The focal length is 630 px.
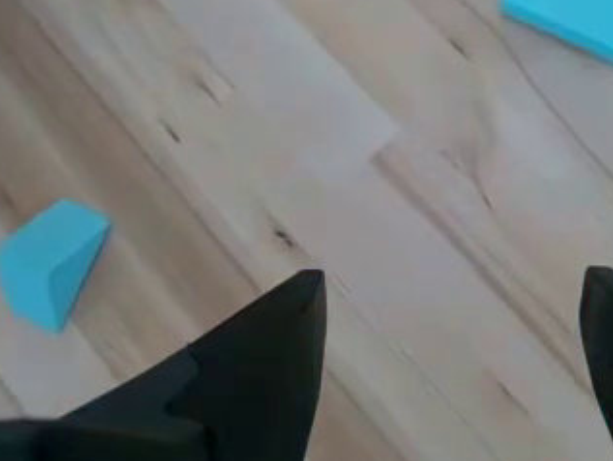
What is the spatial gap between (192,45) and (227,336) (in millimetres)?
261

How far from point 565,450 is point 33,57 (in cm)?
31.7

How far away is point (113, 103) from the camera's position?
32.5cm

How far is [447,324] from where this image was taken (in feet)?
0.887

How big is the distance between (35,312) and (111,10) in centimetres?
15.3

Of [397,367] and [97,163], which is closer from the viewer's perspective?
[397,367]

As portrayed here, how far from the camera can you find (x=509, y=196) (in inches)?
10.55

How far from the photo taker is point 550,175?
0.866ft

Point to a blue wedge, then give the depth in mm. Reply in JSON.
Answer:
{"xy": [55, 258], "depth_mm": 299}

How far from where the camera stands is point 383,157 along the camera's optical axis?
285mm

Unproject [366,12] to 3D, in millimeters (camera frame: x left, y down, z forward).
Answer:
(-29, -104, 294)

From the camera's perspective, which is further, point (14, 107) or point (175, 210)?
point (14, 107)

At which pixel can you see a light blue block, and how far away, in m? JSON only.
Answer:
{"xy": [577, 0], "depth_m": 0.253}

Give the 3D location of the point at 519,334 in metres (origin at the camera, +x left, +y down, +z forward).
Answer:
(-0.091, 0.044, 0.262)

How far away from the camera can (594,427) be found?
0.250 metres

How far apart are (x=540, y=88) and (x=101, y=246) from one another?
0.220 meters

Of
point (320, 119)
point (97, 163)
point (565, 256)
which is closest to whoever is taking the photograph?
point (565, 256)

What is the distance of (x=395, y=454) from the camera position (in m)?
0.272

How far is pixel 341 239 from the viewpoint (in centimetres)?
28.7
